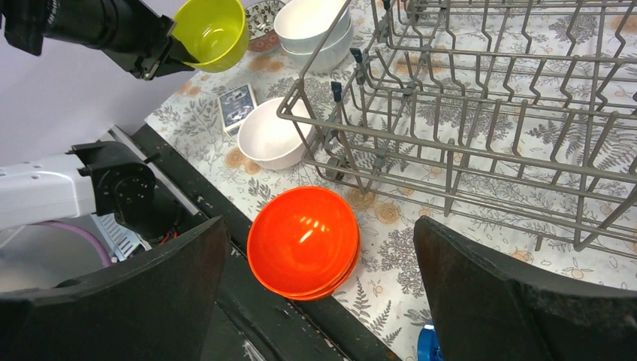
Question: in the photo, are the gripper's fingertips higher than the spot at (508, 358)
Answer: Yes

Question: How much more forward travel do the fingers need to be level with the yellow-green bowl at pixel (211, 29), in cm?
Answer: About 38.0 cm

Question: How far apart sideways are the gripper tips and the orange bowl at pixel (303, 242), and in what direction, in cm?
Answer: Left: 1.8 cm

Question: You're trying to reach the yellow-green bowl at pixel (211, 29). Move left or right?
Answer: Left

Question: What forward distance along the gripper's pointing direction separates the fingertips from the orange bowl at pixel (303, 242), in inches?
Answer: About 3.6 in

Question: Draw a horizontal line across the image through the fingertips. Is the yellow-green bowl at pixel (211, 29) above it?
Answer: Yes

